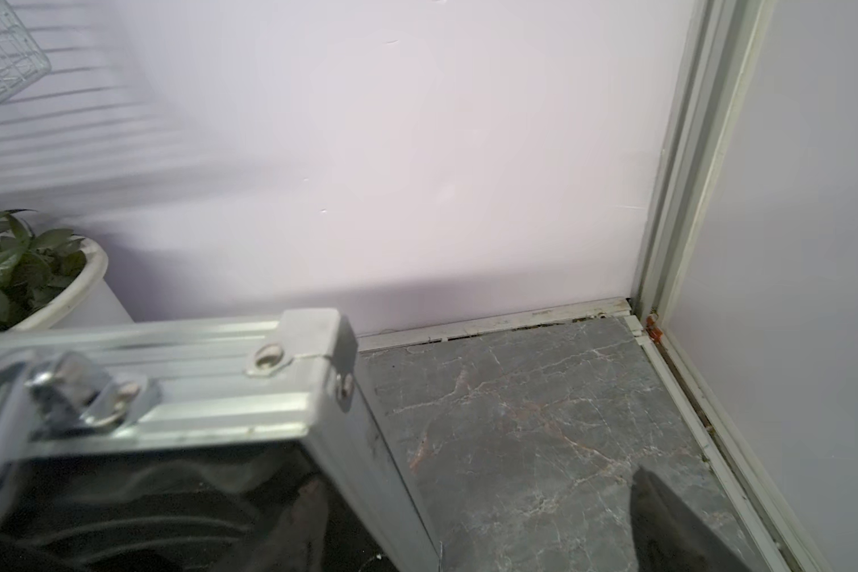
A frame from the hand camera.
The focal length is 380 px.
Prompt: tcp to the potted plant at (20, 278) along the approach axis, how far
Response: Roughly 16.7 cm ahead of the tips.

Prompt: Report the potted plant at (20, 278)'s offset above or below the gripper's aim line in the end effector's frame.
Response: Shift 2.6 cm down.

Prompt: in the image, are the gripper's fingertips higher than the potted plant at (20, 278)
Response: No.

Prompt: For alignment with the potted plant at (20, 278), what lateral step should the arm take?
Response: 30.9 cm to the left, roughly.

